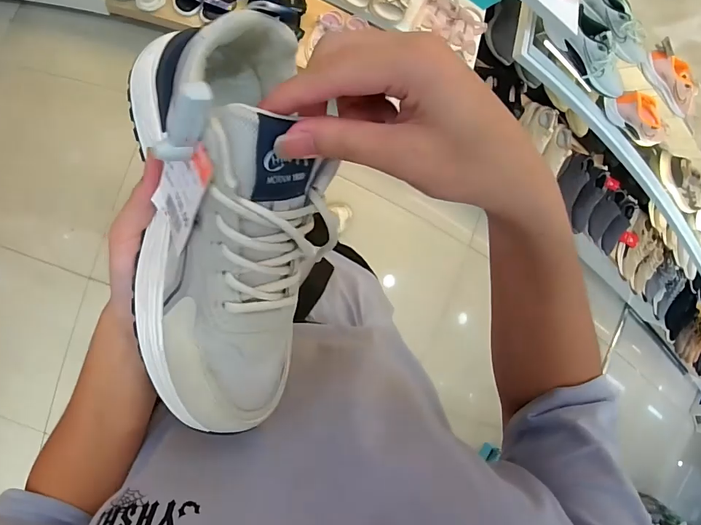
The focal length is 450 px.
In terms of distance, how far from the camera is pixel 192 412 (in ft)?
0.767

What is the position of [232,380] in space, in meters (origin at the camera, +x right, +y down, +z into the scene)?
(-0.064, 0.065, 0.233)

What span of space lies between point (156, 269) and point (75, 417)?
0.474 ft

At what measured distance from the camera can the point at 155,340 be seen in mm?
239

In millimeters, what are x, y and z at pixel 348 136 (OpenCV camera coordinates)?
(2, -54, 189)

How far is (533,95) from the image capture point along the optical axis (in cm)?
135.9

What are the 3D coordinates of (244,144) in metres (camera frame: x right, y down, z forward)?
(-0.045, -0.054, 0.193)

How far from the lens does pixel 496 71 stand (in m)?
1.216

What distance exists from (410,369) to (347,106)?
0.769 feet

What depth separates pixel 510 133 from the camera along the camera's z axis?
0.190 metres

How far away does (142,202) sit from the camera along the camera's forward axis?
24.7cm

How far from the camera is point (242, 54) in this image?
27.7 cm

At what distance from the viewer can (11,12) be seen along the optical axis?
102.4 centimetres

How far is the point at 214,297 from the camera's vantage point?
22.1cm
